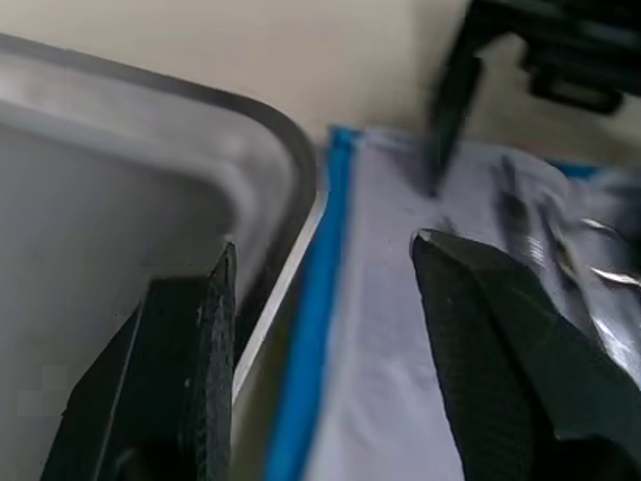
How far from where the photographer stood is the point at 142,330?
7.1 cm

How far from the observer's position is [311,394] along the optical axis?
180 millimetres

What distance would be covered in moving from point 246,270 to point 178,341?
0.457ft

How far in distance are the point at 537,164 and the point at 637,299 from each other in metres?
0.063

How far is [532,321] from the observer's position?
0.234 feet

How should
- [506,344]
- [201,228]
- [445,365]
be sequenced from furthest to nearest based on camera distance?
1. [201,228]
2. [445,365]
3. [506,344]

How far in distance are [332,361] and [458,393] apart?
10.7cm

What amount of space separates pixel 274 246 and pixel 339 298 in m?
0.028

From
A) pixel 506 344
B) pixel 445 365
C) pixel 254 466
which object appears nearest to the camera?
pixel 506 344

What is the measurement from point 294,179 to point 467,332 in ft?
0.456

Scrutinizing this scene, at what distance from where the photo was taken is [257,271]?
20.2 centimetres

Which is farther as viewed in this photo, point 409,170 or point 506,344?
point 409,170

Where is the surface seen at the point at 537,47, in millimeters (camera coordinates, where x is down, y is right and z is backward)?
(-76, 85, -243)

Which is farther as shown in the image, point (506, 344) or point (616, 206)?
point (616, 206)

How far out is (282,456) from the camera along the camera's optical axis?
0.169m

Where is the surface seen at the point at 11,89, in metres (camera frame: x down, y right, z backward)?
(-0.069, -0.141, -0.263)

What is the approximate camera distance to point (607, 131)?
27.7 cm

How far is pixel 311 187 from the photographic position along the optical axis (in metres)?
0.203

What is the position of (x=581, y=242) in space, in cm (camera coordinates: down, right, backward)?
(0.0, 9.4, -23.0)

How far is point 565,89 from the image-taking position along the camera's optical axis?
0.267 meters

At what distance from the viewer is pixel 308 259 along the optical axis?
21.2cm

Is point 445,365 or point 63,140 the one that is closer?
point 445,365
